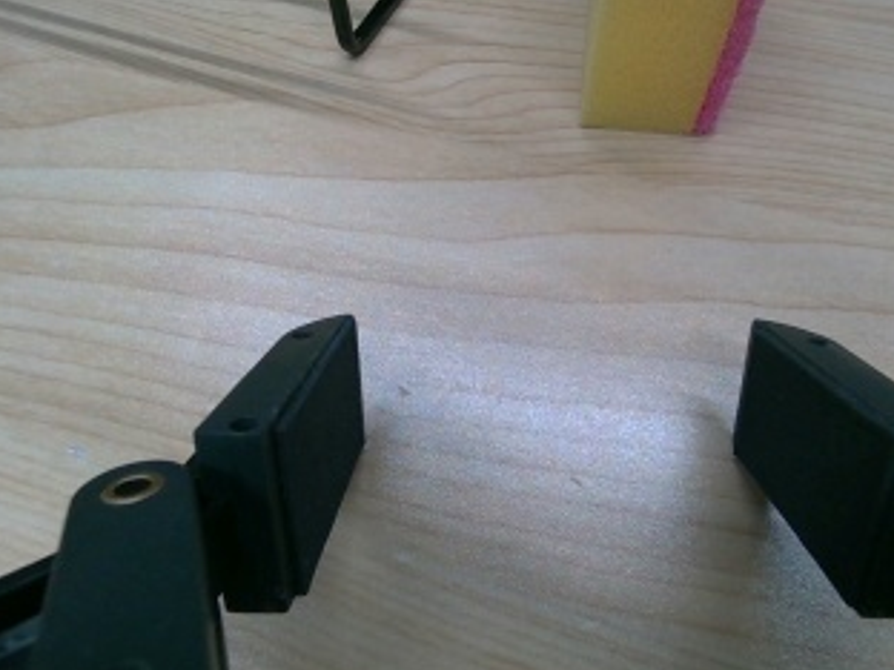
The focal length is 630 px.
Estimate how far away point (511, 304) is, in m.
0.12
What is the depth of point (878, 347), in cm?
11.7
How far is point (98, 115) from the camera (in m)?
0.14
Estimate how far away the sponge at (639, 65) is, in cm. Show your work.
Real size: about 3.0 cm
Edges: (585, 65), (737, 65)
Size in the image = 737 - 585 = 152 px
Depth = focal length * real size / size in the image = 630 * 3.0 / 152 = 12.4 cm
